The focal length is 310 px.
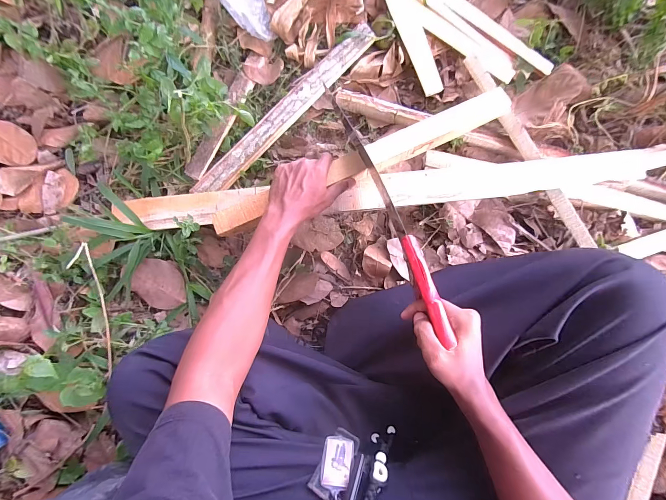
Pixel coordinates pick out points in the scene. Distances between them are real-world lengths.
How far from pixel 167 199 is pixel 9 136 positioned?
0.30m

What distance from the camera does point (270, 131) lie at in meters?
0.59

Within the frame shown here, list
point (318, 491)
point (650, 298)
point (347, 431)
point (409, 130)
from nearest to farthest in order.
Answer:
point (650, 298)
point (318, 491)
point (347, 431)
point (409, 130)

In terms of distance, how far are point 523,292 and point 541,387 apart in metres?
0.10

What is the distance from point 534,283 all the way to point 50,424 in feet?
2.31

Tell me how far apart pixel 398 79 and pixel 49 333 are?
751 millimetres

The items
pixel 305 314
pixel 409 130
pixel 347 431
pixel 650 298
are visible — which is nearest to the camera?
pixel 650 298

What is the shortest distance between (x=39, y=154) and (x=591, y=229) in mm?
986

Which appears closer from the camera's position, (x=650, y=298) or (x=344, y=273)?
(x=650, y=298)

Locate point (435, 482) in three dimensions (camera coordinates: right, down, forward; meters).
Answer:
(0.124, 0.279, 0.373)

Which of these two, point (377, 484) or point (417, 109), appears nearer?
point (377, 484)

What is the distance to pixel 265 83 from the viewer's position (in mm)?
614

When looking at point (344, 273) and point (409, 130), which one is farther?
point (344, 273)

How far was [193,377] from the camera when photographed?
31.0cm

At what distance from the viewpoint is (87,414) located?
486 mm

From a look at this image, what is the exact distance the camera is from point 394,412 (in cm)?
43.8

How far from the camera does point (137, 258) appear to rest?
0.53 m

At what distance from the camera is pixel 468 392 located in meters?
0.33

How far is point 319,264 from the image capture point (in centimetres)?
57.8

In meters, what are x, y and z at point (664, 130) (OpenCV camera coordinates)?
(0.586, -0.212, 0.548)

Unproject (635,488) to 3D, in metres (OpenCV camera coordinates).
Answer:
(0.492, 0.388, 0.504)

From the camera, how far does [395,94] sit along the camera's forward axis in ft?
2.02

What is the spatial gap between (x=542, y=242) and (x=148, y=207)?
0.69 m
